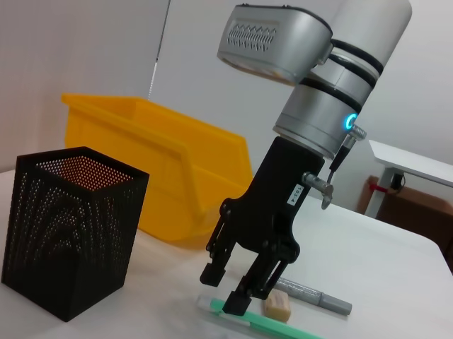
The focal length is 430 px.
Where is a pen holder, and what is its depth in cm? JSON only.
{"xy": [78, 201], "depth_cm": 30.2}
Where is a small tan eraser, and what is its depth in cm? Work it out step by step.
Location: (277, 310)
Edge pixels: (265, 301), (289, 308)
Size in the image = √((289 − 265)² + (308 − 301)²) = 25 px
Actual size ≈ 2.3 cm
Distance from the camera = focal length × actual size / size in the image = 430 × 2.3 / 25 = 39.6 cm
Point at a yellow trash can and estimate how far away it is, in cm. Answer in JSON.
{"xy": [139, 125], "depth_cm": 46.6}
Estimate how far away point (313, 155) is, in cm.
32.2
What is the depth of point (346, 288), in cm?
50.4
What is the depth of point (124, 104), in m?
0.599
